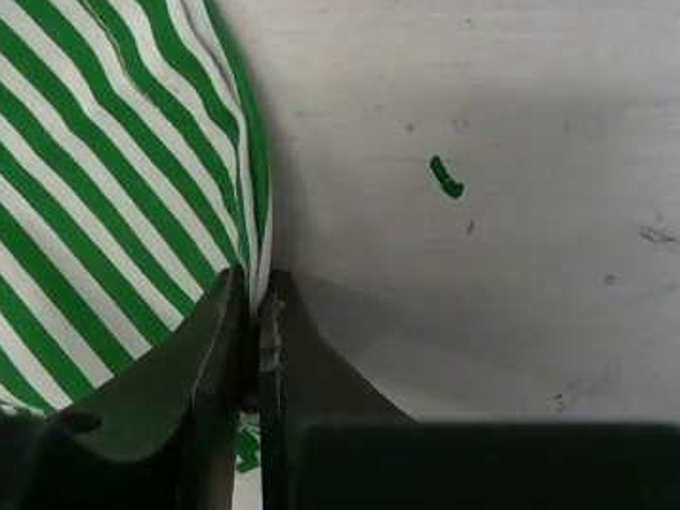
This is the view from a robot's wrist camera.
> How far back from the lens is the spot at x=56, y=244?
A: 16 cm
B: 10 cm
A: 16 cm
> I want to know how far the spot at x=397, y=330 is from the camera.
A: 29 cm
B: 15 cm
B: 15 cm
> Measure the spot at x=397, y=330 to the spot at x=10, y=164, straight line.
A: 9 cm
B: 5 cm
A: 9 cm
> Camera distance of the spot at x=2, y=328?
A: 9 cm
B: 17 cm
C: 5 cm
B: 17 cm
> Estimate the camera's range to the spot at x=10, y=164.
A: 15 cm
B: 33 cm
A: 15 cm
